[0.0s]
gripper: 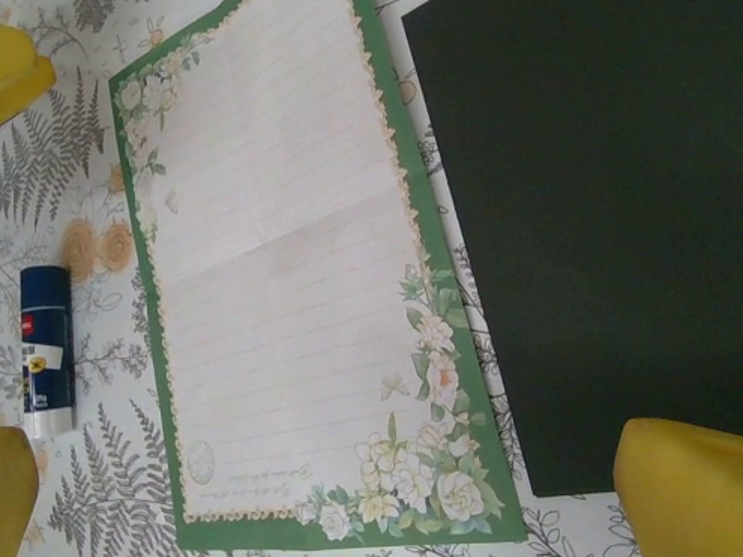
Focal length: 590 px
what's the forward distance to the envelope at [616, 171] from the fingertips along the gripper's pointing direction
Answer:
3.7 inches
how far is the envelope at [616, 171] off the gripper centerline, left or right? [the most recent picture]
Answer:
Right: 3.5 inches
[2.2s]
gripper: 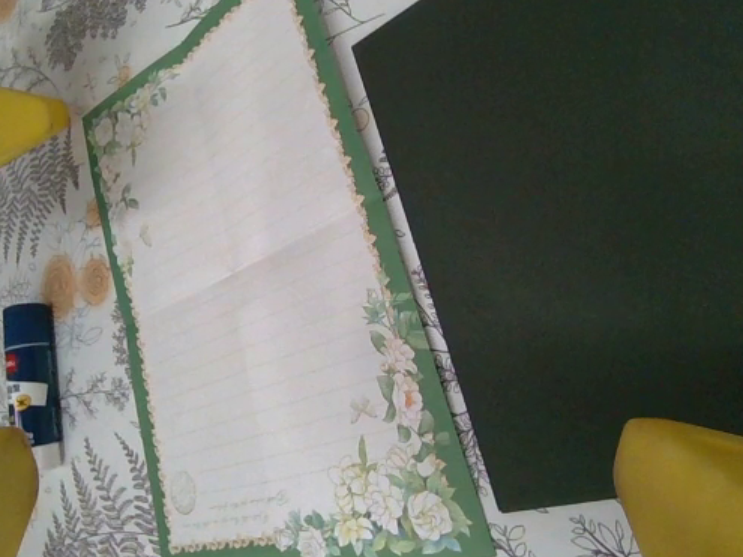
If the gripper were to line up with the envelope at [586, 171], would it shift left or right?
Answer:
Right
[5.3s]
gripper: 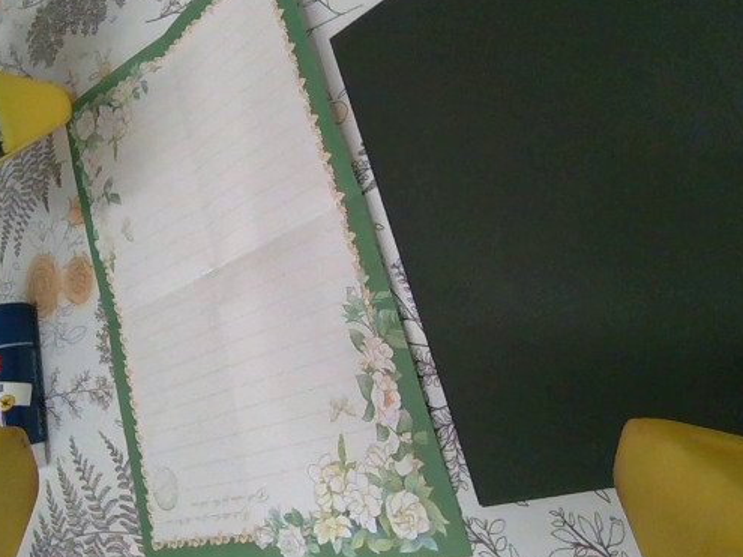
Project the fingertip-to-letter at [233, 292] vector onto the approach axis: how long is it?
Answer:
5.9 inches
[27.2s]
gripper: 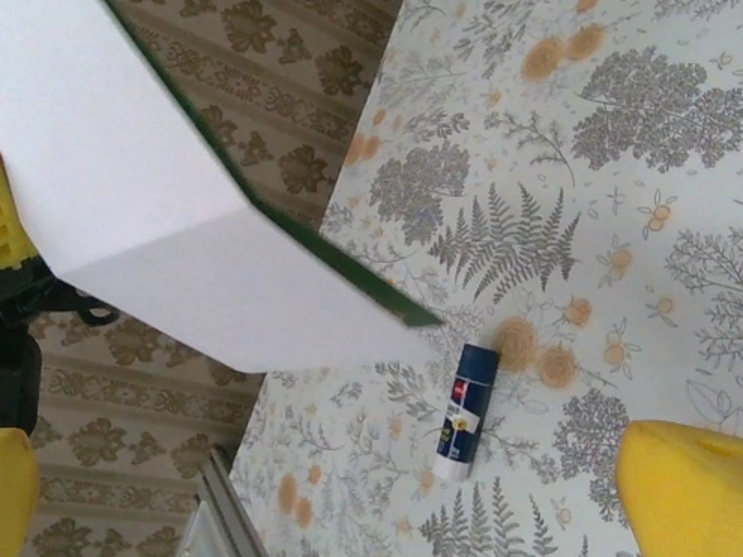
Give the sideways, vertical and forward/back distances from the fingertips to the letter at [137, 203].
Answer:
Left: 2.0 inches / up: 0.4 inches / forward: 3.2 inches
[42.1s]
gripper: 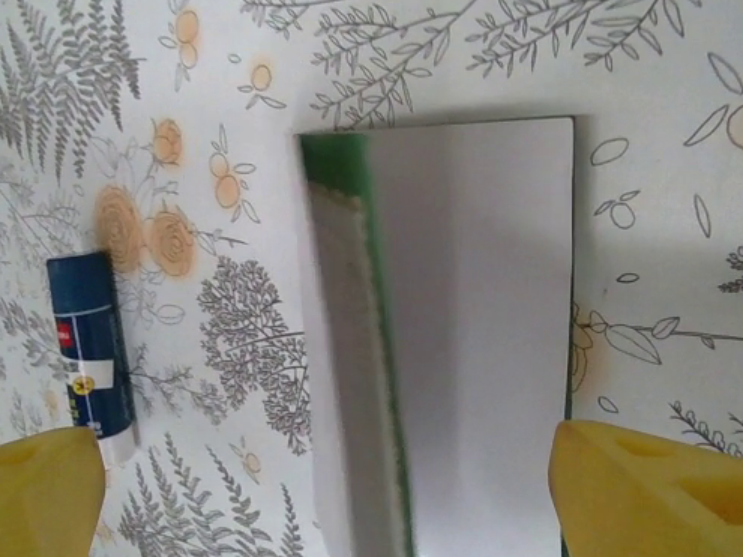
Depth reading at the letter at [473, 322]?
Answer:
6.0 inches
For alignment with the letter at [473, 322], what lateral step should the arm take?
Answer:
Right: 1.5 inches
